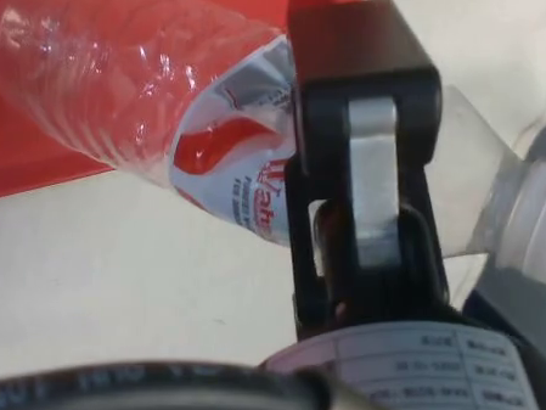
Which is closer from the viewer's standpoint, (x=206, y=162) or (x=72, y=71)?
(x=206, y=162)

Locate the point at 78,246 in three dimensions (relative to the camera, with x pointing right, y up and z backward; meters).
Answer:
(-0.118, -0.025, -0.444)

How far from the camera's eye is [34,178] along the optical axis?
38.5cm

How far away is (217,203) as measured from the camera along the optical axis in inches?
8.62

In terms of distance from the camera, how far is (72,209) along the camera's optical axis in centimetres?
42.6

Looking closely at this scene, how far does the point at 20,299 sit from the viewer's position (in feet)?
1.453

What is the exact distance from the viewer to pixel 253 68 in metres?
0.221

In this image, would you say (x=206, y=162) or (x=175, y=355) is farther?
(x=175, y=355)

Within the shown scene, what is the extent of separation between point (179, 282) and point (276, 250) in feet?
0.257

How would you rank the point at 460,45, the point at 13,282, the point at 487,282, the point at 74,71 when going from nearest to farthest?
1. the point at 74,71
2. the point at 13,282
3. the point at 460,45
4. the point at 487,282

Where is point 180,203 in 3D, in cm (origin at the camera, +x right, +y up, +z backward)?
(-5.9, 0.1, -46.8)

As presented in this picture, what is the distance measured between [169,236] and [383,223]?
0.338 metres

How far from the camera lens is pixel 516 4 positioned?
52.2 centimetres

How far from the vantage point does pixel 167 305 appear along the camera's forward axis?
20.33 inches

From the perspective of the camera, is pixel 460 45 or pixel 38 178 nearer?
pixel 38 178

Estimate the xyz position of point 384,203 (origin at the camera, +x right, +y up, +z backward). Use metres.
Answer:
(0.023, 0.000, -0.154)

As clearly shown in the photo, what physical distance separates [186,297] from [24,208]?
15.1 cm

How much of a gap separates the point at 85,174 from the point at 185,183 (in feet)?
0.619

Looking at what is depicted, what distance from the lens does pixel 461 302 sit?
0.735 metres

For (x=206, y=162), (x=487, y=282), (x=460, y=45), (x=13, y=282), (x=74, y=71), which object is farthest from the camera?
(x=487, y=282)

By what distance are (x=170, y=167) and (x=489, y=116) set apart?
1.334 ft

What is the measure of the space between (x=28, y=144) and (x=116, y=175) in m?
0.059

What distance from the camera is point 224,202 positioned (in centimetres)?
21.7
